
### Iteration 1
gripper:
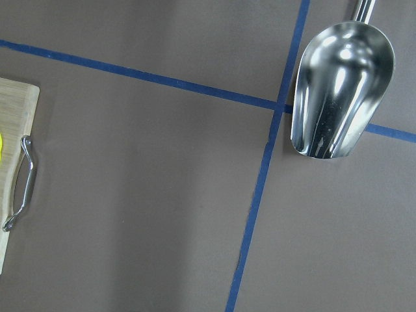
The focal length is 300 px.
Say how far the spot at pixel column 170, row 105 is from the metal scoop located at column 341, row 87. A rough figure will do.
19 cm
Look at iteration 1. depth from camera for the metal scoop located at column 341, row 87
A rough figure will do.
32 cm

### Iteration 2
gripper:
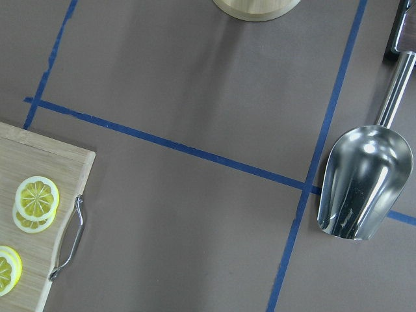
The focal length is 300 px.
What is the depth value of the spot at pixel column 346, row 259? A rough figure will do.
39 cm
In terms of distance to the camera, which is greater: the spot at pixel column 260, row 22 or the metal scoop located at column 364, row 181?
the spot at pixel column 260, row 22
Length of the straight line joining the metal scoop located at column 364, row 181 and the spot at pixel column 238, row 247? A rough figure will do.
18 cm
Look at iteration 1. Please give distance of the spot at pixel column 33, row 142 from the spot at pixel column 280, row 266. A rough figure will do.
34 cm
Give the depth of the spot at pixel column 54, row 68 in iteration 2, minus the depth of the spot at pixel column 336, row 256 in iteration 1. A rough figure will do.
7 cm

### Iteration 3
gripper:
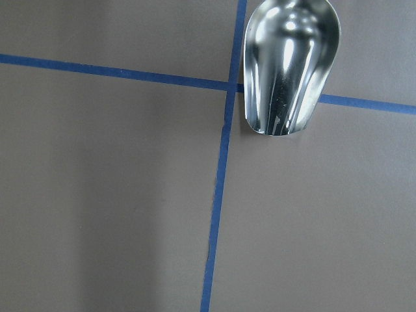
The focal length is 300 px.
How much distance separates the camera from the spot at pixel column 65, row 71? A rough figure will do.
34 cm
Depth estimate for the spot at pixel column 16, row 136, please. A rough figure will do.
34 cm
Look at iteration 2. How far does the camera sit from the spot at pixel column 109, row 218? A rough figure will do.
41 cm
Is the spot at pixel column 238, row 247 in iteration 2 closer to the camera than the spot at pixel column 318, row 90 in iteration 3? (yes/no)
no
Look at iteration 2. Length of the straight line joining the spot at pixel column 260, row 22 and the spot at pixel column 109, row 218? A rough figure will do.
34 cm
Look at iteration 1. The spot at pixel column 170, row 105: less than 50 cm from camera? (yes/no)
yes
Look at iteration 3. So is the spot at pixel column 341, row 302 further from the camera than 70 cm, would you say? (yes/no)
no
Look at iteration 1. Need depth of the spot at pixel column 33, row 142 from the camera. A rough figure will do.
37 cm
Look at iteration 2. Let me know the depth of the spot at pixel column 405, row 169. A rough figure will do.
36 cm
